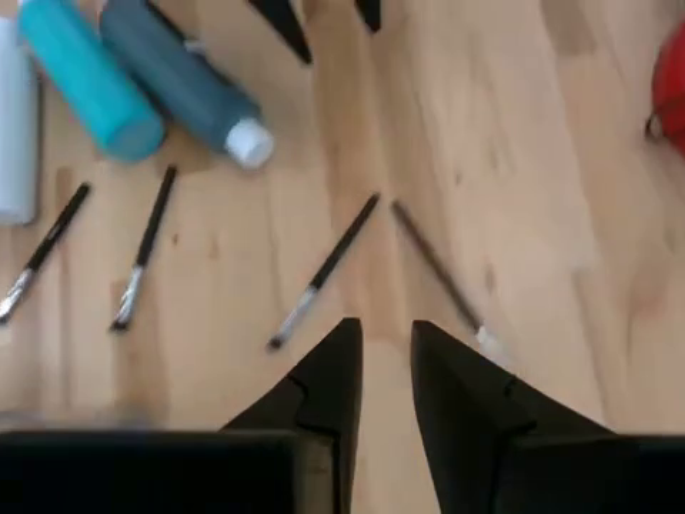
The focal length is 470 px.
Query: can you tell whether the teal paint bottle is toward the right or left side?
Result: Left.
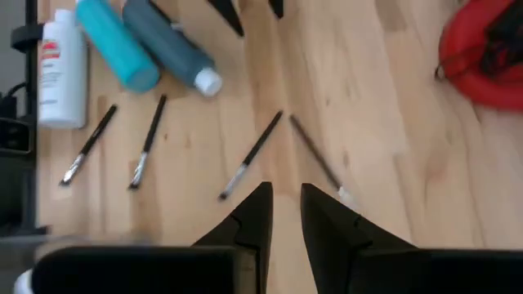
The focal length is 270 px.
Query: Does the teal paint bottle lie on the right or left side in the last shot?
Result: Left.
